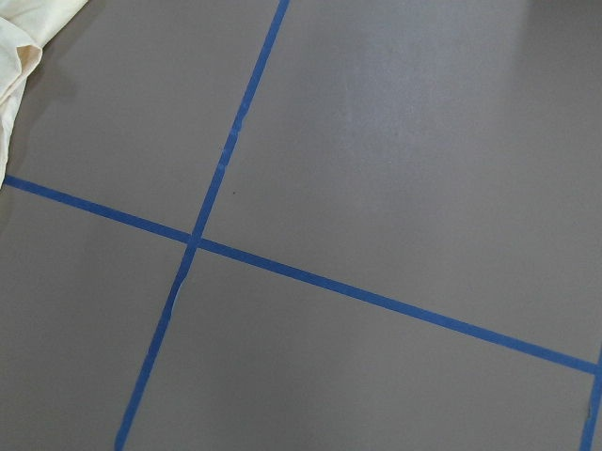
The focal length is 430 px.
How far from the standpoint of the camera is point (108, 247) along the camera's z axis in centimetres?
42.4

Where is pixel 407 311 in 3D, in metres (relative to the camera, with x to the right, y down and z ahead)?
(0.100, 0.083, 0.413)

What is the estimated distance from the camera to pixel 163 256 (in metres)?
0.422

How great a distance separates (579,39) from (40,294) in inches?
23.84

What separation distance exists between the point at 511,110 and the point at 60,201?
0.464 meters

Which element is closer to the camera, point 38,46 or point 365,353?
point 365,353

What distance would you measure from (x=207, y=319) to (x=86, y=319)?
11.5cm

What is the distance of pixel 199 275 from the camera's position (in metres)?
0.419

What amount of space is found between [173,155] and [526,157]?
0.355 meters

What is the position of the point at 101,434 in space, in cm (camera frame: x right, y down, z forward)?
(-18.3, 19.2, 39.6)

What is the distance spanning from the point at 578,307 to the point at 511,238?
3.49 inches

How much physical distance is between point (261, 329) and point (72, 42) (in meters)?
0.362

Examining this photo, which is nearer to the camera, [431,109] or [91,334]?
[91,334]

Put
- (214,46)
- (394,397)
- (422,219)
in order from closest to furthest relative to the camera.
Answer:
1. (394,397)
2. (422,219)
3. (214,46)

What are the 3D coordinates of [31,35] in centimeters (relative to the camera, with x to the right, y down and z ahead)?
(-28.3, -19.8, 45.2)

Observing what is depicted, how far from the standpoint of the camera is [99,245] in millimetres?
424

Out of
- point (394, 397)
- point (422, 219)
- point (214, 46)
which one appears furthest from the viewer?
point (214, 46)

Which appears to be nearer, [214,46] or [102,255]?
[102,255]

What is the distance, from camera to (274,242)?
42.4 centimetres

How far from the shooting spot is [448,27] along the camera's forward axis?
46.0 cm

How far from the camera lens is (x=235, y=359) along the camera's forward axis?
0.406m

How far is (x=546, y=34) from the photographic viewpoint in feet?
1.504

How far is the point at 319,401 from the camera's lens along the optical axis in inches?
15.73
